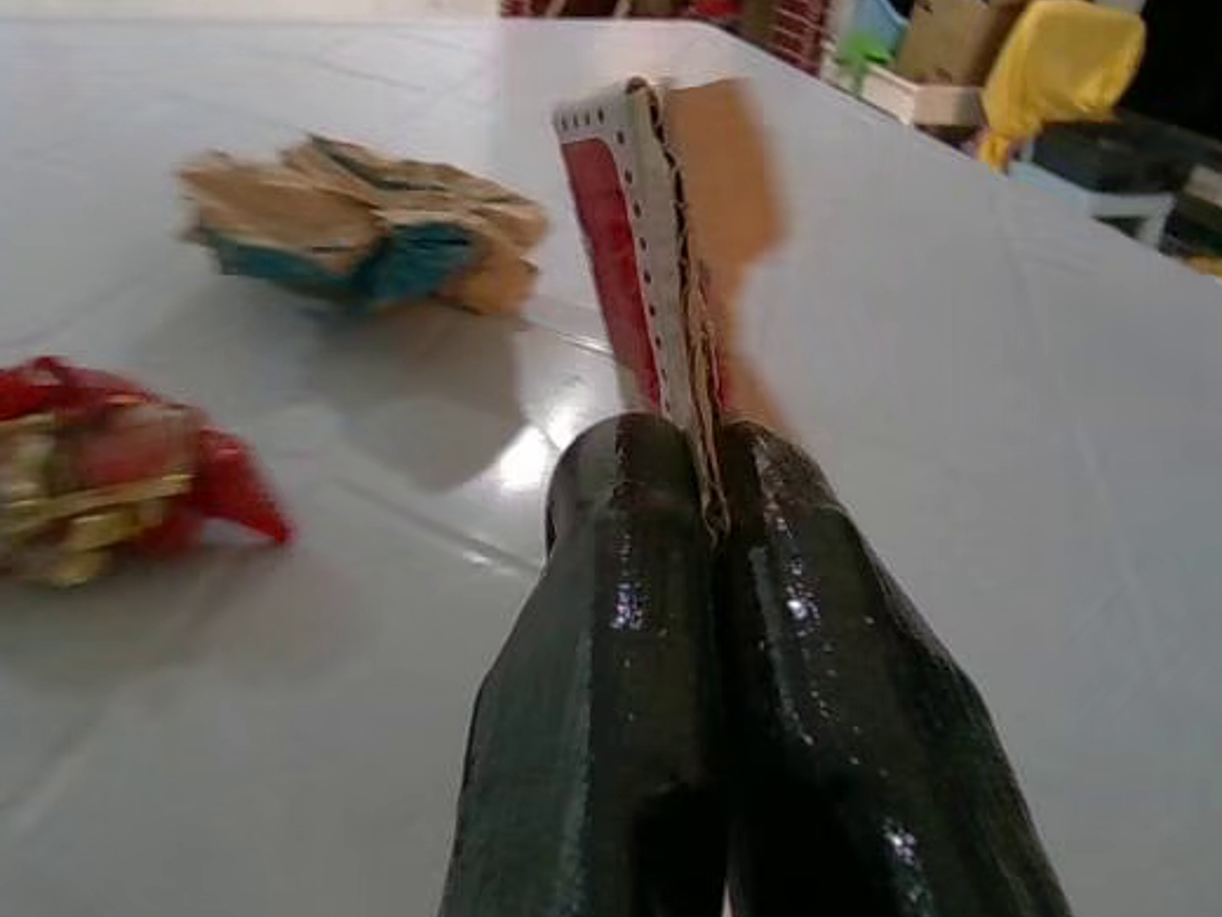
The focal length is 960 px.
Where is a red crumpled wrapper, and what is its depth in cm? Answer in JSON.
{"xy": [45, 487], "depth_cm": 20.5}
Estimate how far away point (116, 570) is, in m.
0.221
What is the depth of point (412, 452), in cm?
27.0
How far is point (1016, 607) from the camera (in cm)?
24.6
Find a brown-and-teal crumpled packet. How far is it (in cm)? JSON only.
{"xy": [358, 224], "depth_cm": 31.2}
